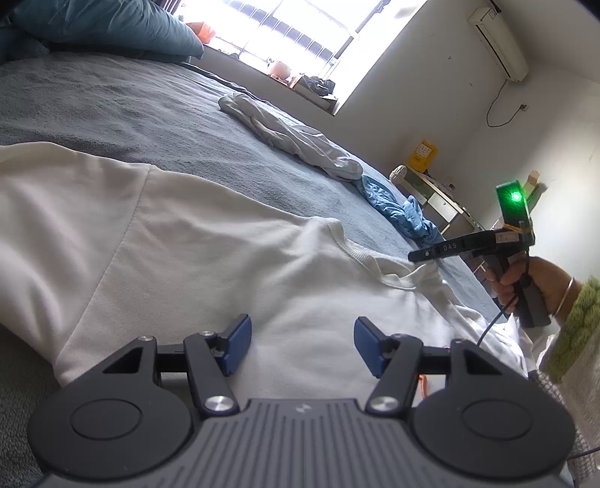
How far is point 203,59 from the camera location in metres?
1.416

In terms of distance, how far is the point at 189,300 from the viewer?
0.137 metres

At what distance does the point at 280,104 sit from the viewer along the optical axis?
5.759 feet

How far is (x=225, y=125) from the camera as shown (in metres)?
0.441

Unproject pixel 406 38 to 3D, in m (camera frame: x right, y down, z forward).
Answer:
(0.820, -1.718, 1.572)

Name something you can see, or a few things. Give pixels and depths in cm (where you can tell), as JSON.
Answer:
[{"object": "grey-blue bed", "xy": [112, 112], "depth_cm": 24.9}, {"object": "white T-shirt", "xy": [210, 247], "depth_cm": 17.9}, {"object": "window", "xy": [300, 29]}]

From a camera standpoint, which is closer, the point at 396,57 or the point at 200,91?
the point at 200,91

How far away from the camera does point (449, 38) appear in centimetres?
157.2

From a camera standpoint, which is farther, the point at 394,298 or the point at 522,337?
the point at 522,337

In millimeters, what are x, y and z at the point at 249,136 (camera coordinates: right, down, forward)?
(-94, -222, 469)

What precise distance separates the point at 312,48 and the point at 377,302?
9.013 feet

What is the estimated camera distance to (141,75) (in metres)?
0.431

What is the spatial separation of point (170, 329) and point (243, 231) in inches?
4.52

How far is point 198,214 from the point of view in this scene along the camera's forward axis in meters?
0.196

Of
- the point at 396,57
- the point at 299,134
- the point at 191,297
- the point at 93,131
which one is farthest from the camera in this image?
the point at 396,57

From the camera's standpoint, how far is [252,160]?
1.211 feet

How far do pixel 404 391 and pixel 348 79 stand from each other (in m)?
2.406

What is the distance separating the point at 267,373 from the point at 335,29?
116.10 inches
